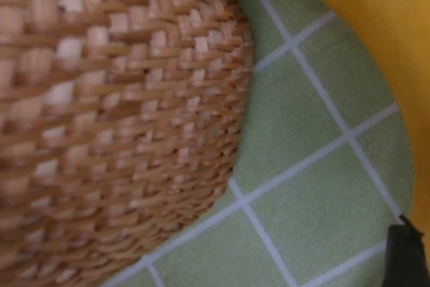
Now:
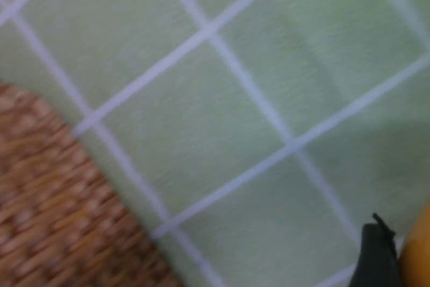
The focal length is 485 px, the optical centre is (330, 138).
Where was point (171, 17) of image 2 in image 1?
out of view
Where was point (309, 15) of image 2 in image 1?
out of view
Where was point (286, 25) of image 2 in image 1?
out of view
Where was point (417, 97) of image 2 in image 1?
out of view
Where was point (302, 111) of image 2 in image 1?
out of view
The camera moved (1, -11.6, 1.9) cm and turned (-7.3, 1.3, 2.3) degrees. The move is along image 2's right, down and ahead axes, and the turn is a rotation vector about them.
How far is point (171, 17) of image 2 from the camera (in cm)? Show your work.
Match in image 1: out of view, so can't triangulate
Depth by eye ≈ 14.4 cm
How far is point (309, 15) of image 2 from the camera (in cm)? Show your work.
Match in image 1: out of view, so can't triangulate
Depth by eye ≈ 13.6 cm
